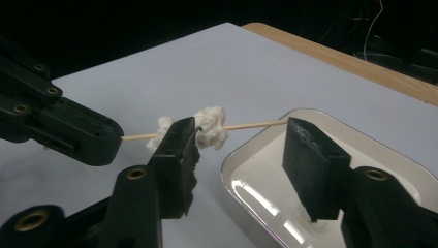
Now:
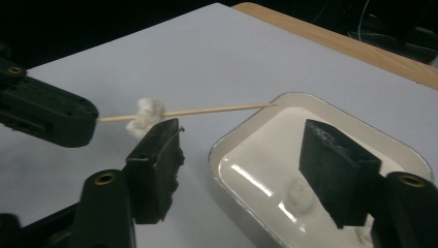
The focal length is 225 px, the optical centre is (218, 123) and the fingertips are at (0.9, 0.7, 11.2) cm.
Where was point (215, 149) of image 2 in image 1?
[228, 162]
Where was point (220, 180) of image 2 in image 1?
[233, 191]
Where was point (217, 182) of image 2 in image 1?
[230, 194]
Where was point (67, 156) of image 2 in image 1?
[87, 172]
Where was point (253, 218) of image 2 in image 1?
[264, 230]
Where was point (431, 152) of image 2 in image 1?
out of view
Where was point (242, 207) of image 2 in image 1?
[253, 217]
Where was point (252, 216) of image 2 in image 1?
[262, 226]
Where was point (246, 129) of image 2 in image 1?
[257, 144]
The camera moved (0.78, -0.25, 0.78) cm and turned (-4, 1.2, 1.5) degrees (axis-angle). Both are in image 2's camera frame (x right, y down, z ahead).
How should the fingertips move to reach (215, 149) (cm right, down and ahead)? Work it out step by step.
In image 1: (228, 162)
Lens distortion: small
Without the rotation = (228, 162) rotated by (4, -1.2, -1.5) degrees = (224, 146)
Parallax in x = 224 − 215 = 9 px, too small to triangulate
Depth ≈ 20.9 cm
Right of the camera = (x − centre x) × depth / focal length = (215 − 218) × 20.9 / 225 = -0.3 cm
Down from the camera = (y − centre y) × depth / focal length = (149 − 123) × 20.9 / 225 = 2.4 cm
Offset = (right, down, depth) − fingertips = (-0.3, 2.4, 20.9) − (0.9, 0.7, 11.2) = (-1.2, 1.7, 9.7) cm
Between the fingers? no
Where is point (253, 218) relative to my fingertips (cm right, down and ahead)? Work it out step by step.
In image 1: (264, 230)
Lens distortion: small
Without the rotation = (264, 230) rotated by (4, -1.2, -1.5) degrees = (260, 210)
Parallax in y = 210 − 218 = -8 px, too small to triangulate
Depth ≈ 17.1 cm
Right of the camera = (x − centre x) × depth / focal length = (253 − 218) × 17.1 / 225 = 2.7 cm
Down from the camera = (y − centre y) × depth / focal length = (218 − 123) × 17.1 / 225 = 7.2 cm
Offset = (right, down, depth) − fingertips = (2.7, 7.2, 17.1) − (0.9, 0.7, 11.2) = (1.8, 6.5, 5.9) cm
Between the fingers? no
